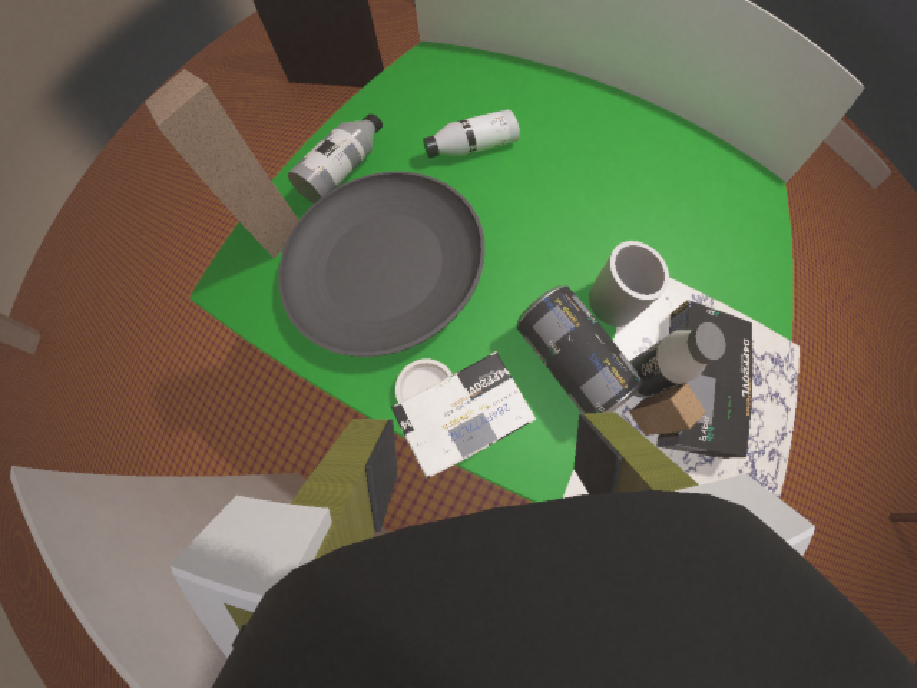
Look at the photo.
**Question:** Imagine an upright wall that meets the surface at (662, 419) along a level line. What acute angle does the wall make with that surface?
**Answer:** 0°.

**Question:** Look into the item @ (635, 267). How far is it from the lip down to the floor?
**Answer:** 2.9 in.

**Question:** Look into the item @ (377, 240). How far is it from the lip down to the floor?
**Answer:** 1.2 in.

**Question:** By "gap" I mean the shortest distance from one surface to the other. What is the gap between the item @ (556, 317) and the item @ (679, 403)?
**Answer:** 0.8 in.

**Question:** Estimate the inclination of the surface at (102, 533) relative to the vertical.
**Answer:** 0°.

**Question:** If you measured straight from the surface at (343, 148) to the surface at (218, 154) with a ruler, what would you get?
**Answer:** 7.1 in.

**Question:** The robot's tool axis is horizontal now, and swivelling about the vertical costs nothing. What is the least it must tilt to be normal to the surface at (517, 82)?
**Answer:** 90°.

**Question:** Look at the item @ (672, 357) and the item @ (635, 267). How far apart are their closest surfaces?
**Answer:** 1.4 in.

